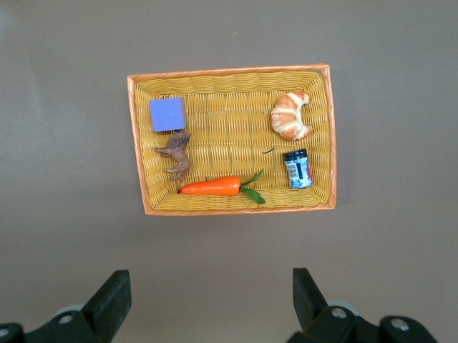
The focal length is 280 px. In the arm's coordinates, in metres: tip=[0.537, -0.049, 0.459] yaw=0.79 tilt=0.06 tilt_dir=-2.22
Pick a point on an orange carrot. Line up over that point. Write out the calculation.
Orange carrot: pixel (227, 185)
Going straight down, the gripper lands at: (235, 174)
Error right in the image ≈ -0.016 m
Error up in the image ≈ -0.018 m
Image right, in the arm's axes = (cos(yaw), sin(yaw)) = (cos(0.79), sin(0.79)) = (0.704, 0.710)
Image up, in the arm's axes = (-sin(yaw), cos(yaw)) = (-0.710, 0.704)
Move = error right * image right + error up * image up = -0.016 * (0.704, 0.710) + (-0.018) * (-0.710, 0.704) = (0.002, -0.024) m
New position = tip + move = (0.537, -0.049) + (0.002, -0.024) = (0.539, -0.073) m
Distance to move = sqrt(0.002^2 + (-0.024)^2) = 0.024 m
Lined up before the move (within 0.02 m)? 0.024 >= 0.02, so no
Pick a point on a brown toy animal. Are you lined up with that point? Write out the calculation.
Brown toy animal: pixel (175, 150)
Going straight down, the gripper lands at: (235, 174)
Error right in the image ≈ -0.123 m
Error up in the image ≈ 0.055 m
Image right, in the arm's axes = (cos(yaw), sin(yaw)) = (cos(0.79), sin(0.79)) = (0.704, 0.710)
Image up, in the arm's axes = (-sin(yaw), cos(yaw)) = (-0.710, 0.704)
Move = error right * image right + error up * image up = -0.123 * (0.704, 0.710) + 0.055 * (-0.710, 0.704) = (-0.126, -0.049) m
New position = tip + move = (0.537, -0.049) + (-0.126, -0.049) = (0.411, -0.098) m
Distance to move = sqrt((-0.126)^2 + (-0.049)^2) = 0.135 m
Lined up (within 0.02 m)? 0.135 >= 0.02, so no
